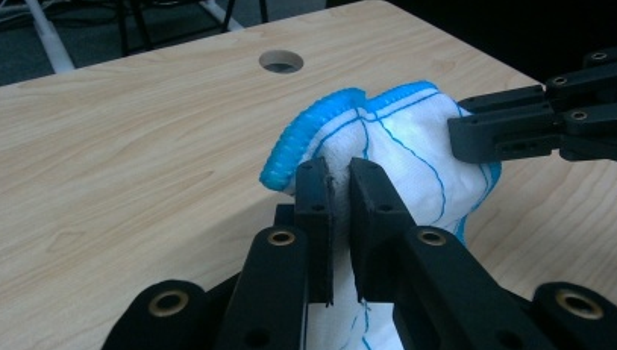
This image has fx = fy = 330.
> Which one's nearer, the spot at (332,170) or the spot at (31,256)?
the spot at (332,170)
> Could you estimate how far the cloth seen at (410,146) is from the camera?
about 14.9cm
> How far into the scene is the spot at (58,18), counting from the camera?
about 156.1cm
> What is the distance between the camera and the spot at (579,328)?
about 4.9cm
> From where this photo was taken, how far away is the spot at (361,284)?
about 7.8cm
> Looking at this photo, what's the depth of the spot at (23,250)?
about 19.7cm
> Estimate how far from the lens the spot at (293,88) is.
about 33.5cm
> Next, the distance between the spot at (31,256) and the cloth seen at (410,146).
about 22.6cm
